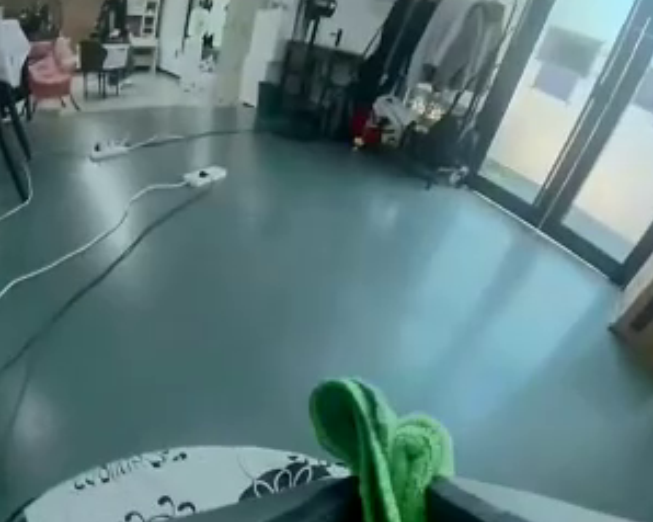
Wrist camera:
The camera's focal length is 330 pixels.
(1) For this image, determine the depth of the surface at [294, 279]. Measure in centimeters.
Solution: 110.9 cm.
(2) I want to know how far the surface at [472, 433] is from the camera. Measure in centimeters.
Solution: Roughly 71.7 cm.
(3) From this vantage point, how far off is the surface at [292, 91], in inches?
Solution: That's 120.2 in.
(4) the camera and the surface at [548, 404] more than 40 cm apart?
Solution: Yes
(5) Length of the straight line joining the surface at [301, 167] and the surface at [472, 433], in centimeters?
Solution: I'd say 173.4 cm.
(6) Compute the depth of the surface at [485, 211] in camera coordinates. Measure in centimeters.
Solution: It's about 223.8 cm away.
